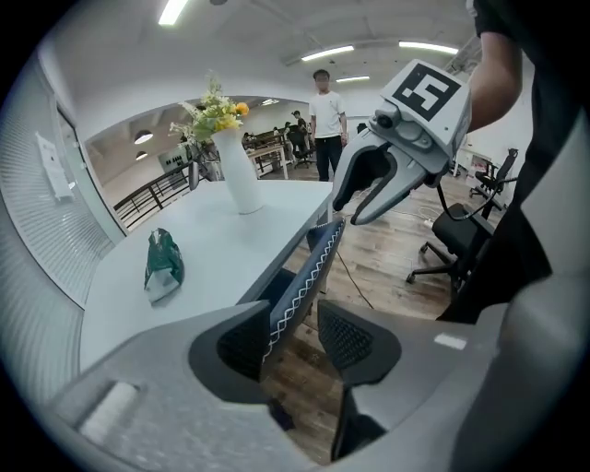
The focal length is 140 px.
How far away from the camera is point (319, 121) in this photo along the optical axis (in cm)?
146.9

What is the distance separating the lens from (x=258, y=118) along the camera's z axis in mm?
4094

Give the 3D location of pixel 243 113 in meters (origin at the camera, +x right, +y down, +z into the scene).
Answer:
(-0.138, -0.332, 0.299)

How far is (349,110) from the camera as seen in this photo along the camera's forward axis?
392.2 centimetres

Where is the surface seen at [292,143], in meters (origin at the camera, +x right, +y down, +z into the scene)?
(-0.032, -2.327, 3.195)

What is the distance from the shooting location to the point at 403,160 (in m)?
0.118

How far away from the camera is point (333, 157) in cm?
170.9

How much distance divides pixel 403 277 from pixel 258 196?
1.134 meters

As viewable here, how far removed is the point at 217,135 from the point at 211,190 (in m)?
0.546

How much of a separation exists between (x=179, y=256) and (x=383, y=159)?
17.24 inches

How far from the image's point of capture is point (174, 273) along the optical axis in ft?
0.745

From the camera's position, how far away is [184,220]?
0.476 m

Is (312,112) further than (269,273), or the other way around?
(312,112)

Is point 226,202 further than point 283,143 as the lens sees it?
No

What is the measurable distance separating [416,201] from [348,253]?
142.2 centimetres

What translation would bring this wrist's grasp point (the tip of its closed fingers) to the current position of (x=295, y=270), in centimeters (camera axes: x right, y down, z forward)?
(0.5, 25.9, 103.6)

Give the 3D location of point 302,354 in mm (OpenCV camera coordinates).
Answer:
(54, 739, 688)

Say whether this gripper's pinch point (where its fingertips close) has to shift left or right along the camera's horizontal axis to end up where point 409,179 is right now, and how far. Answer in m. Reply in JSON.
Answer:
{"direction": "right", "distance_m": 0.112}

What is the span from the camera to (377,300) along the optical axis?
31.75 inches

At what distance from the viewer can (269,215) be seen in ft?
1.264

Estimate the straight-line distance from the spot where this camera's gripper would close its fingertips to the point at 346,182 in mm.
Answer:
142

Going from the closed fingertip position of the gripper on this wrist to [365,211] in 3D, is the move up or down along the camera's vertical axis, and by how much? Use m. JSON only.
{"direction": "up", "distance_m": 0.079}

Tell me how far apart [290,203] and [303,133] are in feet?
11.281

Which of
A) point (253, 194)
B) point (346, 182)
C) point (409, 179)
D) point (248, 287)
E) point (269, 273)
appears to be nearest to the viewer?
point (409, 179)

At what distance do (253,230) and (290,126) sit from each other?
3740 mm

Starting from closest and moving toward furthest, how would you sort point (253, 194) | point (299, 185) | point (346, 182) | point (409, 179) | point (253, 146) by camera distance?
point (409, 179) < point (346, 182) < point (253, 194) < point (299, 185) < point (253, 146)

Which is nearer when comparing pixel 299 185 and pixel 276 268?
pixel 276 268
